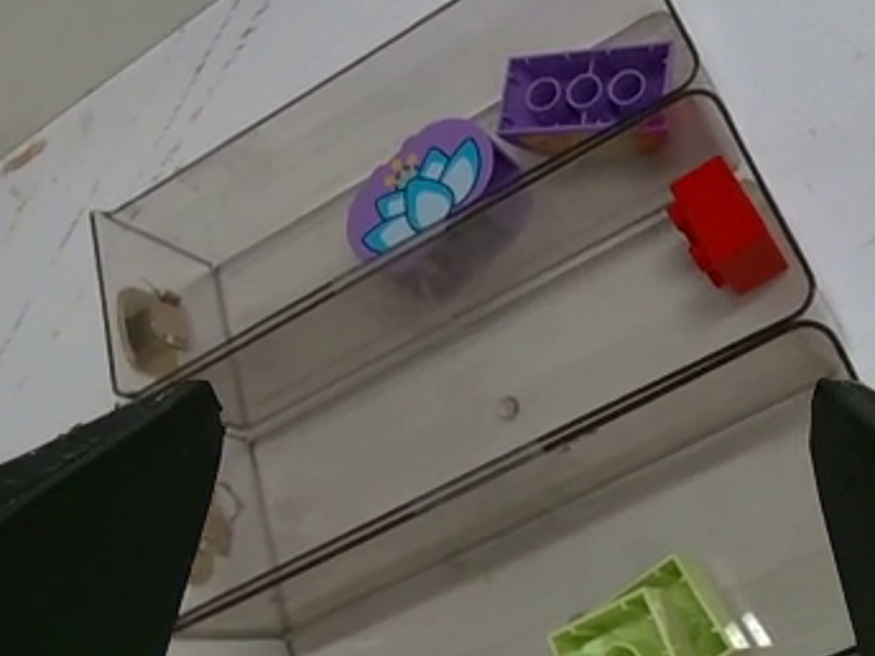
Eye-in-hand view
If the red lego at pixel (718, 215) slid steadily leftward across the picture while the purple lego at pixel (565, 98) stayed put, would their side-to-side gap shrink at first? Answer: yes
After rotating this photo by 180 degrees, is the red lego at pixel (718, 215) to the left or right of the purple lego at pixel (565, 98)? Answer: left
